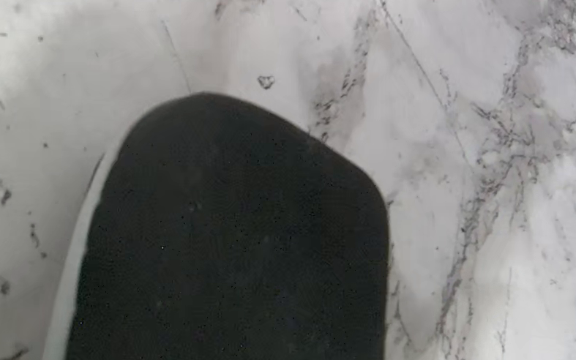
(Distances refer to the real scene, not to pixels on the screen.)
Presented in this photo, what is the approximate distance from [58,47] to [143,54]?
0.025 m

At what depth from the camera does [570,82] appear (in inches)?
16.78

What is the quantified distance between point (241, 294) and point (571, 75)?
1.300 feet

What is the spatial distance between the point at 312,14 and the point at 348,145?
4.9 cm

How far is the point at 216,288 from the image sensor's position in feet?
0.341

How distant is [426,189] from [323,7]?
8.3cm

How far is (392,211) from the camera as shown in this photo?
0.206 meters

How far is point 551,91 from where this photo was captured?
1.272 ft

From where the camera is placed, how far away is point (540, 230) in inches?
12.35

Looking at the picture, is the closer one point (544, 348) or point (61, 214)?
point (61, 214)

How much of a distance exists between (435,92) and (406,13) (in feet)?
0.122

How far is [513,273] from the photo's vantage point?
27.6cm

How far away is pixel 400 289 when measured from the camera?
0.197 meters

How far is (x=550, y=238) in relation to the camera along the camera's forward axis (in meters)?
0.323

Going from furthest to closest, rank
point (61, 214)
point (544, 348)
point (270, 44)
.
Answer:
point (544, 348)
point (270, 44)
point (61, 214)

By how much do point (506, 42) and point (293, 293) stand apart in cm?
27.8

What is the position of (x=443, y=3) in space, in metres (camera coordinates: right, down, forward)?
(0.075, -0.087, 0.289)

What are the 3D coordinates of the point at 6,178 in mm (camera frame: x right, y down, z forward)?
(-60, 0, 93)

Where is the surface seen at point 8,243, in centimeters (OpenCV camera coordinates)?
(-5.8, 1.3, 9.1)

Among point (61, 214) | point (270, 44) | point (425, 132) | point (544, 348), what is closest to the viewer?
point (61, 214)

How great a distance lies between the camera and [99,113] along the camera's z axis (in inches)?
4.51

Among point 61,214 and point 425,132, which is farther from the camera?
point 425,132

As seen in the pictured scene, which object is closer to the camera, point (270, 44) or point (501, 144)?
point (270, 44)
